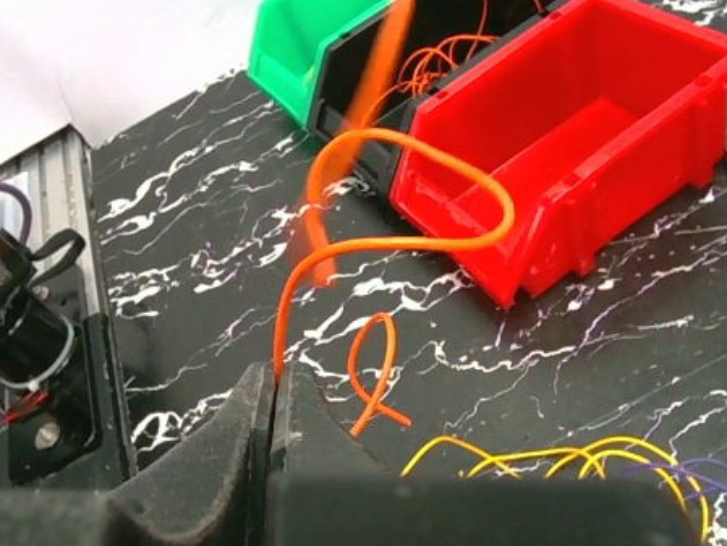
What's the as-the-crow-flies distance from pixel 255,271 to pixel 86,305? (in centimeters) 15.1
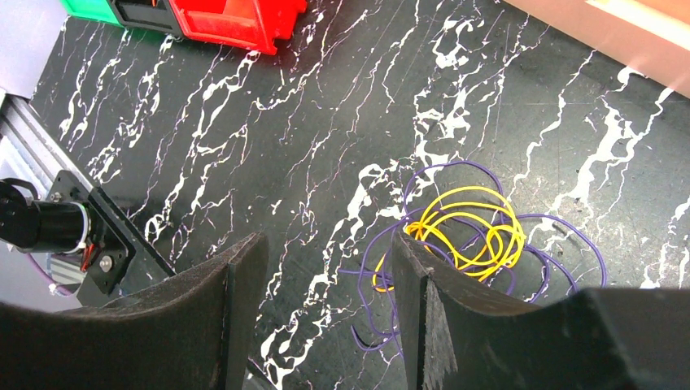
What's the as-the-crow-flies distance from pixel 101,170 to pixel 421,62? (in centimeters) 42.7
